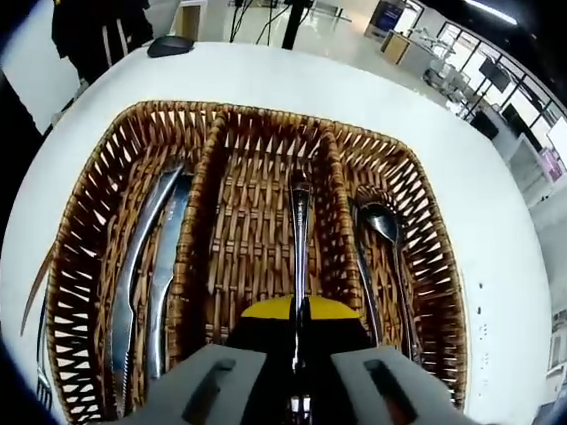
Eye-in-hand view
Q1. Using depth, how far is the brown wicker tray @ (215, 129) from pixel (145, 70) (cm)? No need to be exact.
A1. about 29 cm

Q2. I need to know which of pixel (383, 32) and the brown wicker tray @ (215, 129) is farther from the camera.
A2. pixel (383, 32)

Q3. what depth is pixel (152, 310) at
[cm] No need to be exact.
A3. about 10 cm

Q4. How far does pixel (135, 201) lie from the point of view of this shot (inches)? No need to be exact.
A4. about 5 in

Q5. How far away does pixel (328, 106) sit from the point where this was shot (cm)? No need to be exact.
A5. about 25 cm

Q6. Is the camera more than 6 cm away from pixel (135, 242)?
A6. yes

